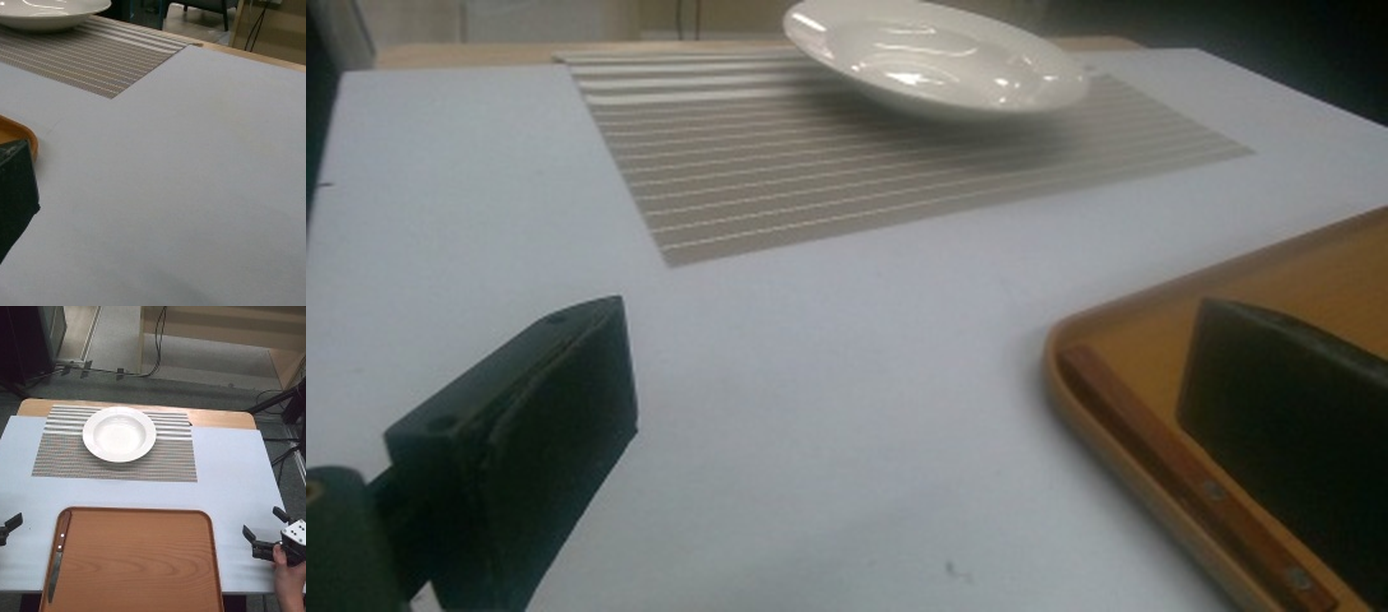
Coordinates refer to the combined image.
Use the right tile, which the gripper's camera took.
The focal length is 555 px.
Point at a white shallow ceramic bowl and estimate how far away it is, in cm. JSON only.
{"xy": [937, 60], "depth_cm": 42.8}
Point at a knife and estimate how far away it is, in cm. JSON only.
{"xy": [1200, 491], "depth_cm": 16.3}
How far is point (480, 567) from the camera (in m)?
0.056
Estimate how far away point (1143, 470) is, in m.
0.168
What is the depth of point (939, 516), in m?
0.160
